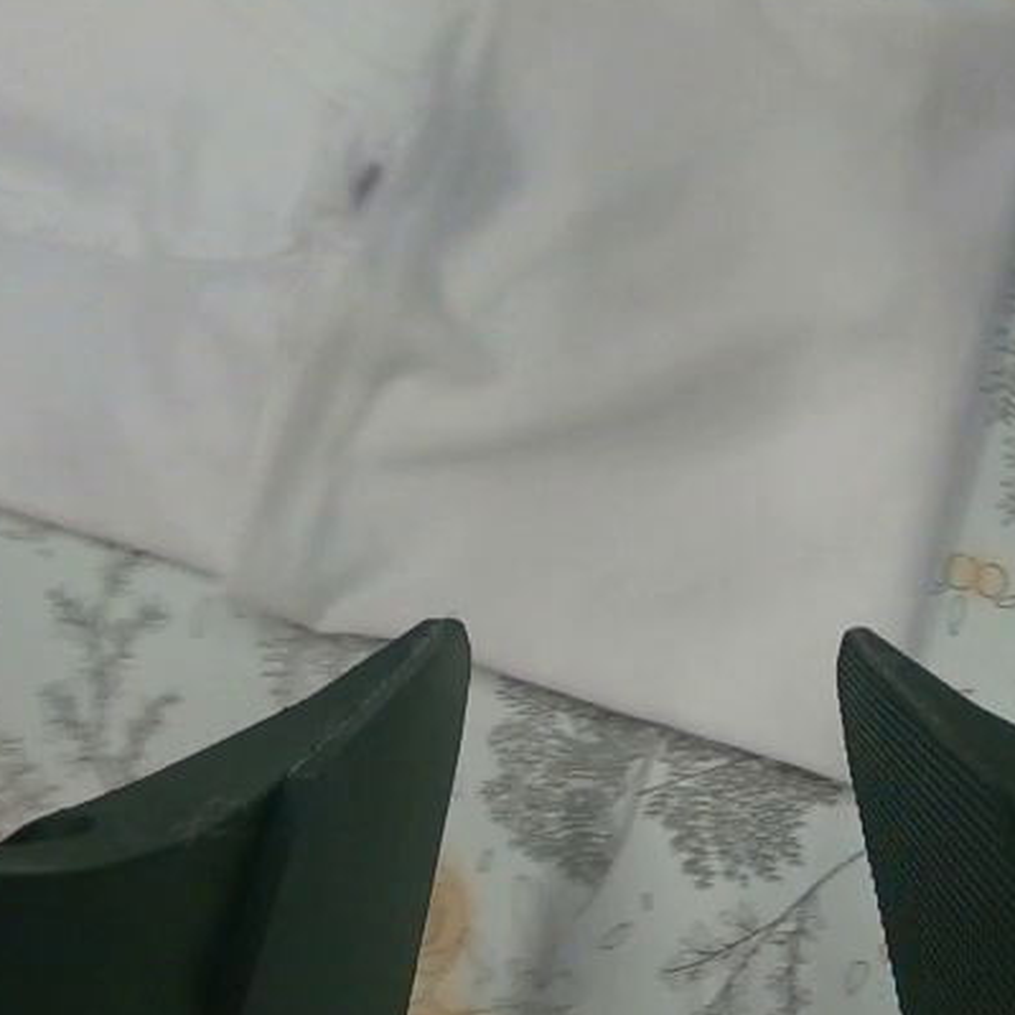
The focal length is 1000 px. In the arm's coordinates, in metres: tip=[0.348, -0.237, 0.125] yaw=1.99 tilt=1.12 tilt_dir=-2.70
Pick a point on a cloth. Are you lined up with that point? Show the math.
Cloth: pixel (535, 288)
Going straight down, the gripper lands at: (668, 698)
Gap right in the picture ≈ -0.039 m
Gap up in the picture ≈ 0.115 m
Picture right, in the arm's axes = (cos(yaw), sin(yaw)) = (cos(1.99), sin(1.99)) = (-0.407, 0.913)
Picture up, in the arm's axes = (-sin(yaw), cos(yaw)) = (-0.913, -0.407)
Move = gap right * picture right + gap up * picture up = -0.039 * (-0.407, 0.913) + 0.115 * (-0.913, -0.407) = (-0.089, -0.082) m
Goal = tip + move = (0.348, -0.237) + (-0.089, -0.082) = (0.259, -0.319) m
Length of the move = sqrt((-0.089)^2 + (-0.082)^2) = 0.121 m
Lined up (within 0.02 m)? 0.121 >= 0.02, so no
